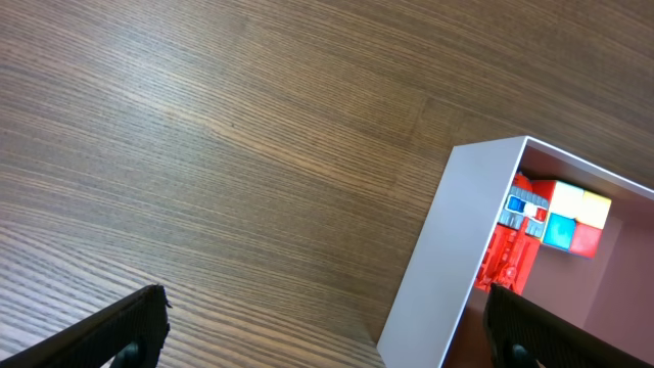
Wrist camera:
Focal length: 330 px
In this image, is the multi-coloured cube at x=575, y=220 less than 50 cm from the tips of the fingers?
yep
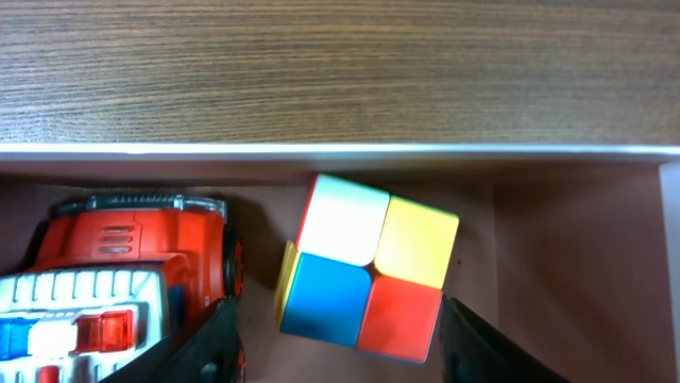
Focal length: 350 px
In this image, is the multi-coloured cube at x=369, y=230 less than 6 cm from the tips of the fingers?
yep
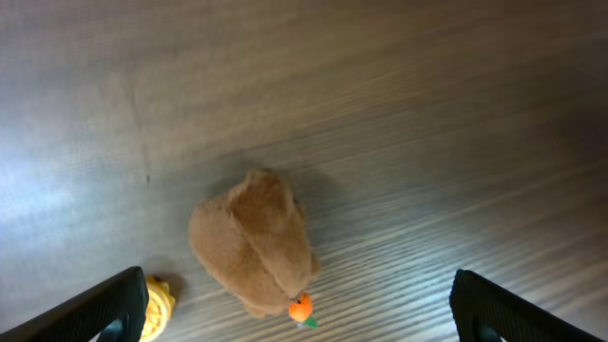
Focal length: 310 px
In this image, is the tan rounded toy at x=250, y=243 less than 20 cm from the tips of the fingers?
yep
